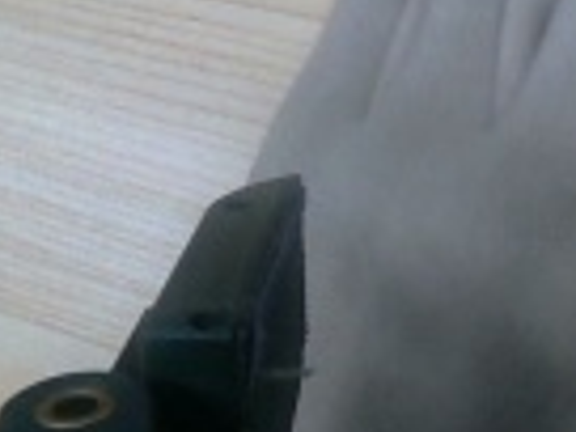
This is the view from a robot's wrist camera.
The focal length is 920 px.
Question: Depth ordering question: the spot at (175, 328) in front of the glove at (569, 27) relative to the camera?
(1) Yes (2) No
Answer: (1) Yes

Question: what is distance of the spot at (349, 99) to the camera
(1) 10.7 in (2) 6.6 in
Answer: (2) 6.6 in

Question: As seen in the photo, which lies farther from the camera: the spot at (252, 404) or the spot at (243, 74)?
(1) the spot at (243, 74) (2) the spot at (252, 404)
Answer: (1) the spot at (243, 74)

Question: Estimate how far from the lens the spot at (175, 239) is.
(1) 1.9 in (2) 1.0 in (3) 6.2 in (4) 3.4 in
Answer: (3) 6.2 in

Question: What depth would a depth sensor at the camera report for the spot at (556, 285)?
(1) 2.7 in (2) 3.9 in (3) 5.5 in
Answer: (3) 5.5 in

Question: Calculate the distance from the glove at (569, 27) to the spot at (573, 74). Use inches.
Answer: 0.4 in

Question: Work out how far the spot at (573, 74) is from the camera's viewpoint.
(1) 6.3 in (2) 10.9 in
Answer: (1) 6.3 in

